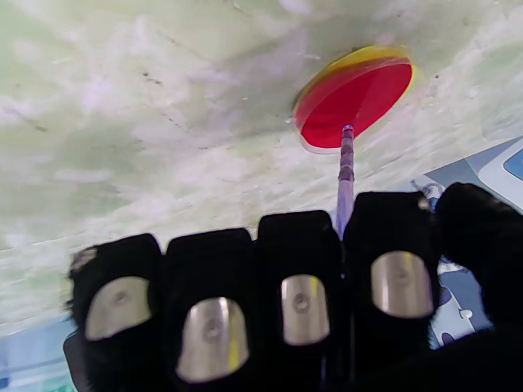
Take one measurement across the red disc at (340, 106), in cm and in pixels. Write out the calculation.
Actual size: about 7.4 cm
Edge pixels: (301, 132), (409, 64)
Apparent size = sqrt((409 - 301)^2 + (132 - 64)^2) = 128 px
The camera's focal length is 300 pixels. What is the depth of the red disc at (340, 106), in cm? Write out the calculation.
Depth = focal length * actual size / apparent size = 300 * 7.4 / 128 = 17.3 cm
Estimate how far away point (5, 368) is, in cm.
50.7
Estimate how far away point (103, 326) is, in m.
0.076
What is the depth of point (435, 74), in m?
0.204
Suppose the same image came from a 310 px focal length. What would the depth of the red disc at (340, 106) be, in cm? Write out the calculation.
Depth = focal length * actual size / apparent size = 310 * 7.4 / 128 = 17.9 cm
